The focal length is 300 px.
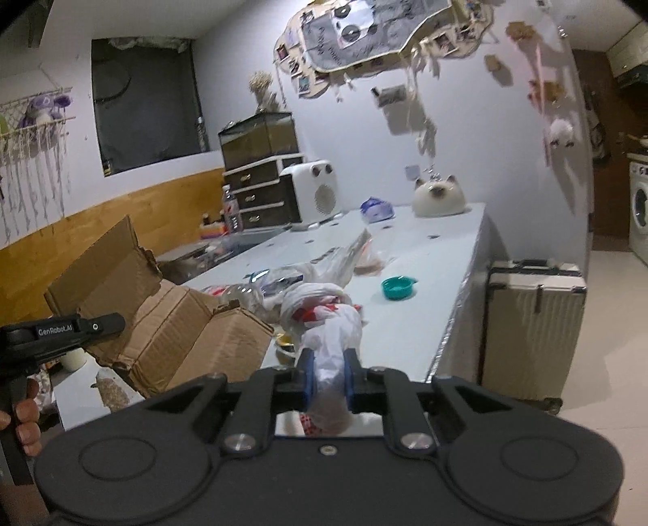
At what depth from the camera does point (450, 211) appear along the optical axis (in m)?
0.841

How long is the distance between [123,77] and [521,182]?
72.85 inches

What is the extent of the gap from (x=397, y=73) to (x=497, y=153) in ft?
1.521

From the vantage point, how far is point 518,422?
5.5cm

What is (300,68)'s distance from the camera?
1.064 metres

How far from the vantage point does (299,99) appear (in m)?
1.144

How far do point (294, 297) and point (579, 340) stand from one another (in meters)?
1.608

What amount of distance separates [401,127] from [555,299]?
79.5 cm

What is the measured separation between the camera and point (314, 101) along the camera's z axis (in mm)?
1118

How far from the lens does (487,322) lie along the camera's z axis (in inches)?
35.00

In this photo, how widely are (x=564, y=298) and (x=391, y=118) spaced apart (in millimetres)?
865

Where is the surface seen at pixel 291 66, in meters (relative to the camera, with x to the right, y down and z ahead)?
(-0.175, -0.947, 1.078)

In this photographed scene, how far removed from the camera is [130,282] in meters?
0.244

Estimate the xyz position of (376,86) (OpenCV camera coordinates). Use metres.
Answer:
(0.172, -0.733, 0.958)

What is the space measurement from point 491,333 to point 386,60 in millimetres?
1047

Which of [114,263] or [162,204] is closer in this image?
[114,263]

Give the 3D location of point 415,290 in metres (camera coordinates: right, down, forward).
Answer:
(0.130, 0.014, 0.456)

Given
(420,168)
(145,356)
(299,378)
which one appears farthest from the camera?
(420,168)

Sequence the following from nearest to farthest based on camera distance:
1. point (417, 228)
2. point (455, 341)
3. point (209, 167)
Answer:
1. point (455, 341)
2. point (417, 228)
3. point (209, 167)

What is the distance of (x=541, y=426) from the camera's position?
51mm

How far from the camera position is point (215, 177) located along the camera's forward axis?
1.473 meters

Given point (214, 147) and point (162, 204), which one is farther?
point (214, 147)
